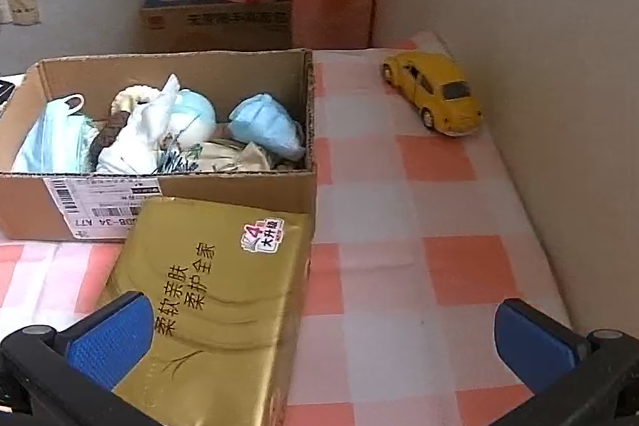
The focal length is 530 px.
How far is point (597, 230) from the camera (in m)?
0.285
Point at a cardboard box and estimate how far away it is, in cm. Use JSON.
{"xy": [36, 207], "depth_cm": 30.8}
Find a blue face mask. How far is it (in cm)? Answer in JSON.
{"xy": [56, 146], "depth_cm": 32.6}
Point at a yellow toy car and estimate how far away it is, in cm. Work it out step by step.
Pixel: (429, 78)
Edges: (416, 107), (459, 69)
Size in pixels = sqrt((459 - 416)^2 + (107 - 69)^2) = 57 px
Physical size: about 5.0 cm
Depth = focal length * physical size / size in pixels = 530 * 5.0 / 57 = 46.5 cm
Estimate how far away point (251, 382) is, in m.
0.210
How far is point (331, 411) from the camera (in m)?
0.258
